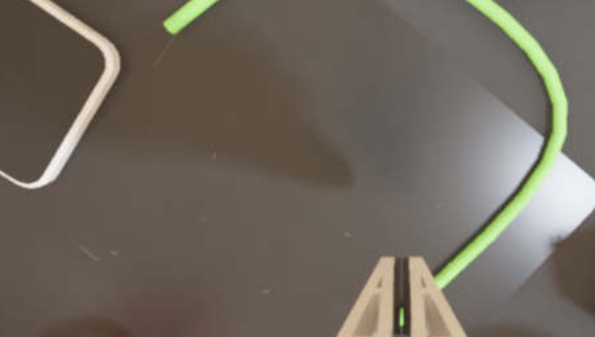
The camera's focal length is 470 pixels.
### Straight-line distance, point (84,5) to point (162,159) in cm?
Around 7.0cm

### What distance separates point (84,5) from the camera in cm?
Around 21.5cm

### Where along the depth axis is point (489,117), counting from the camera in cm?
Around 19.3cm

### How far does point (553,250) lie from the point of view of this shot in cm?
Around 20.3cm

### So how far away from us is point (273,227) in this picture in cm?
Around 22.5cm

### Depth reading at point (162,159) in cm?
Around 22.7cm

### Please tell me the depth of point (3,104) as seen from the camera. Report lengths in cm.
Around 22.4cm

